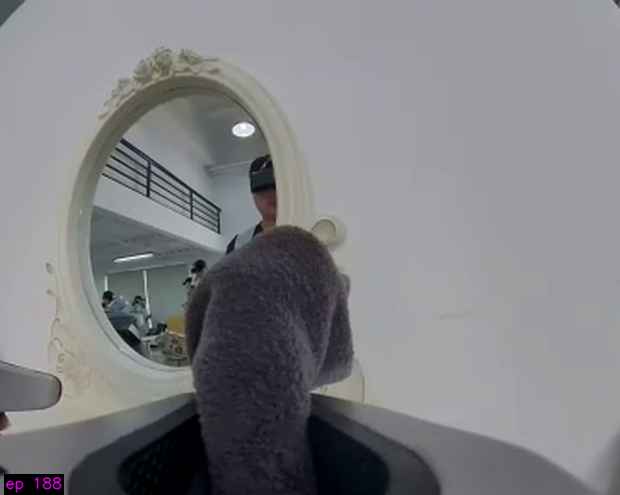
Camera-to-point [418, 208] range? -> 38.5 centimetres
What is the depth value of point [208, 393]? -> 6.9 centimetres
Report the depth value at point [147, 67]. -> 43.3 centimetres
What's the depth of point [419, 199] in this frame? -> 38.7 centimetres
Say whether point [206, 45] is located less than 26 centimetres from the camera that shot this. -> No
